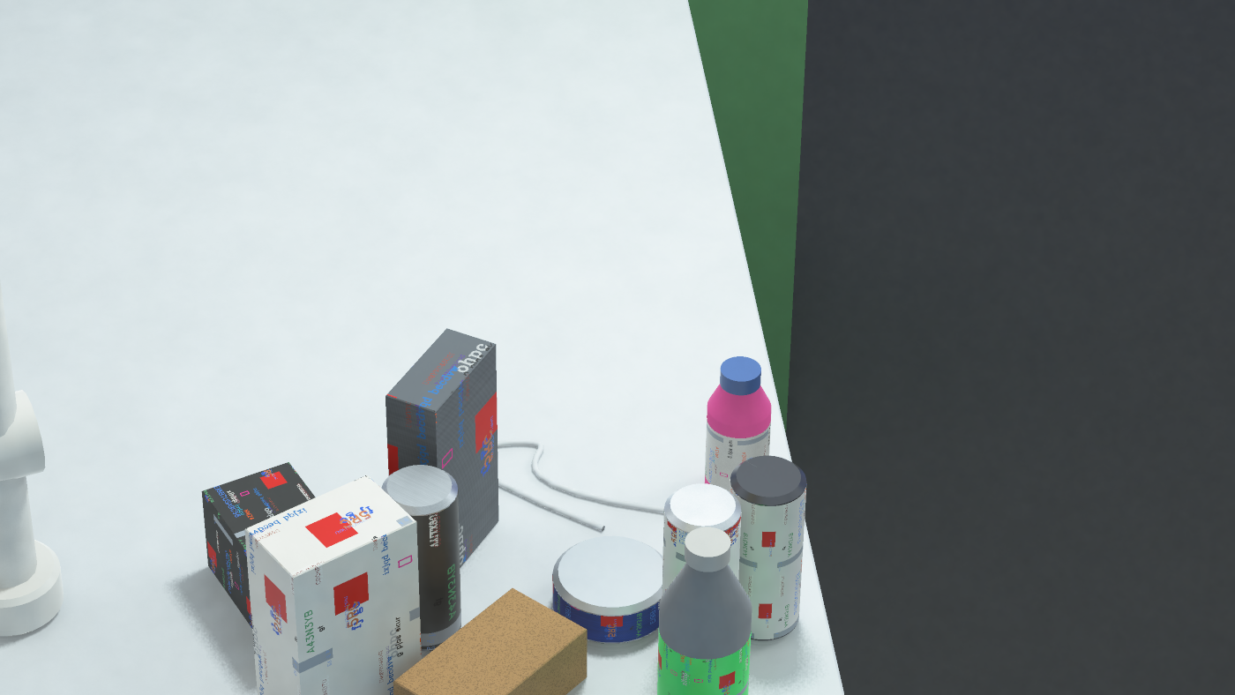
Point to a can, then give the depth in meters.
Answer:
(771,541), 2.326 meters

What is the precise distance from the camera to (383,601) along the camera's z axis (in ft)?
7.428

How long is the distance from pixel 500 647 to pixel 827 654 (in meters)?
0.239

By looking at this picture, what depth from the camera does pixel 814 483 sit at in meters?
3.824

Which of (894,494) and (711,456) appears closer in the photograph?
(711,456)

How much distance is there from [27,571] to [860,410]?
67.26 inches

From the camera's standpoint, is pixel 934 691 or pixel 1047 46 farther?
pixel 1047 46

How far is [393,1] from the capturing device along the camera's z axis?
3067mm

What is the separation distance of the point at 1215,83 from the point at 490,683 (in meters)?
2.455

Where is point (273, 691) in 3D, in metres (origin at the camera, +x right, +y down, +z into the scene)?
(-0.237, 0.236, 2.301)

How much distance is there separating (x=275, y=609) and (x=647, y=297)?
57.4 cm

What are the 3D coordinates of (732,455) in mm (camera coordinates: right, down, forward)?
(85, 80, 2472)

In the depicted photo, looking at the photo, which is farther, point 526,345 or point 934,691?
point 934,691

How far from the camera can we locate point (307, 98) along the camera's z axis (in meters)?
2.938

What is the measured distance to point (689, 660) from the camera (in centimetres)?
221.1

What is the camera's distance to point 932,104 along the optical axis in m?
4.448

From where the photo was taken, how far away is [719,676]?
7.283 ft

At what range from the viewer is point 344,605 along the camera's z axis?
224.2 cm
